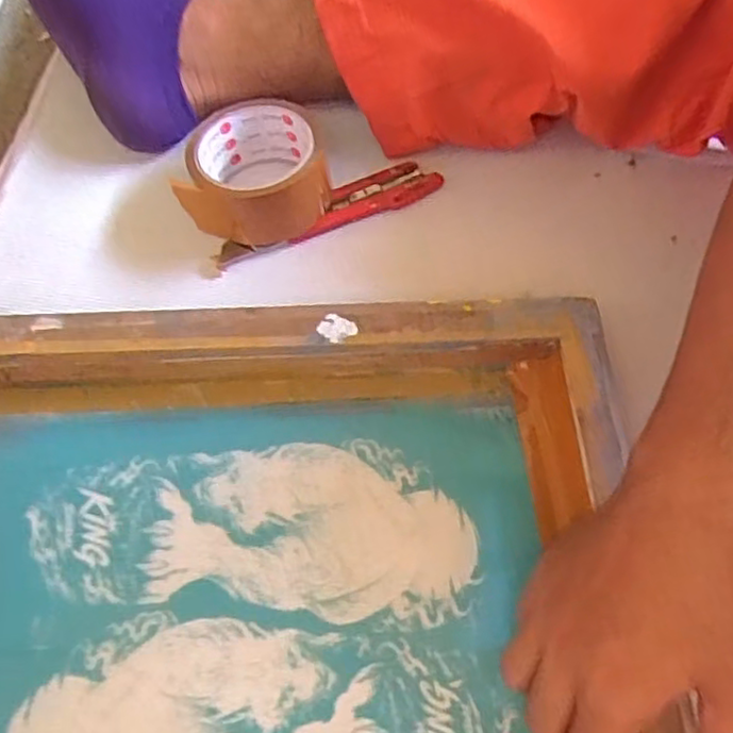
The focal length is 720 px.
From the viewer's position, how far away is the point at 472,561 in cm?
41.8

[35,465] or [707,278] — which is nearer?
[707,278]

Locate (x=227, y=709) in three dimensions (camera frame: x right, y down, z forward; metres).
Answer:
(-0.073, 0.180, 0.381)

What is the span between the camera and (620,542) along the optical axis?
12.40 inches

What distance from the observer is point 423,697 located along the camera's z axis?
38.7 cm

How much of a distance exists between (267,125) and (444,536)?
0.308 metres

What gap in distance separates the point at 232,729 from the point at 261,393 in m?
0.190

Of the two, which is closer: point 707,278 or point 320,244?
point 707,278

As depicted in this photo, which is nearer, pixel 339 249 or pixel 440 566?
pixel 440 566

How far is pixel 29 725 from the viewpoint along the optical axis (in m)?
0.371

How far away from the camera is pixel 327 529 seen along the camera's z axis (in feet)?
1.389

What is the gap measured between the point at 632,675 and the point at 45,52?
2.257 feet

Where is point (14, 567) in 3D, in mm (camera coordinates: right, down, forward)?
(-198, 113, 403)

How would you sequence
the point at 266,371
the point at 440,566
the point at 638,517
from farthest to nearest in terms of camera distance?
the point at 266,371 → the point at 440,566 → the point at 638,517

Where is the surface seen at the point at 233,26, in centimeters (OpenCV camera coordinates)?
(-9.6, -24.5, 50.7)

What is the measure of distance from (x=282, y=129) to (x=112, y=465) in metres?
0.262

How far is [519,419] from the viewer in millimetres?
455

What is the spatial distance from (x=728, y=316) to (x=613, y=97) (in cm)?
20.7

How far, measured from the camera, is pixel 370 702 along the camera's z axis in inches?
15.17

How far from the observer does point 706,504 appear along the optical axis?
29.5 centimetres

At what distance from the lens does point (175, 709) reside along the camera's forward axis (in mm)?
379

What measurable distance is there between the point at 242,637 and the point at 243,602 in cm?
1.8

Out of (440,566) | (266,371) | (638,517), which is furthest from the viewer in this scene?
(266,371)
